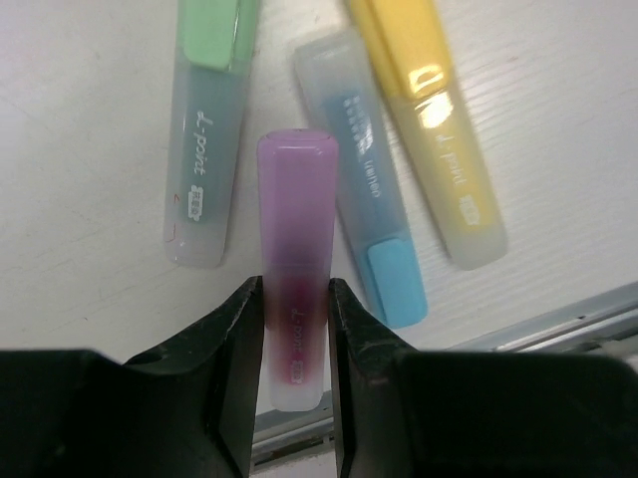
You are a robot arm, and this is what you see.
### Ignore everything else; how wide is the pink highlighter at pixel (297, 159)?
The pink highlighter at pixel (297, 159): about 2.1 centimeters.

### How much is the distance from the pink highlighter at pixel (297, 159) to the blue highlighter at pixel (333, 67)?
It's about 4.0 centimeters.

